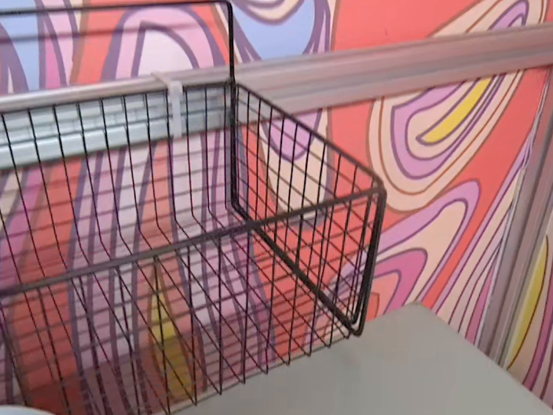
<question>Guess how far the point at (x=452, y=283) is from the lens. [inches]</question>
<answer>~25.9 inches</answer>
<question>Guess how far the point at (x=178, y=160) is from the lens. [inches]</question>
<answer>~16.0 inches</answer>
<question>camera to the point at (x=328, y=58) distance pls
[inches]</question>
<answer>~16.0 inches</answer>
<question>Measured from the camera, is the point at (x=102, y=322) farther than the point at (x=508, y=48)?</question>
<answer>No</answer>
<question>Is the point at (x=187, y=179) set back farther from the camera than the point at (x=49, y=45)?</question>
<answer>Yes</answer>
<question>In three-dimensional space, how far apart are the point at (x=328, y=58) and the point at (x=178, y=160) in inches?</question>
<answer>~5.2 inches</answer>
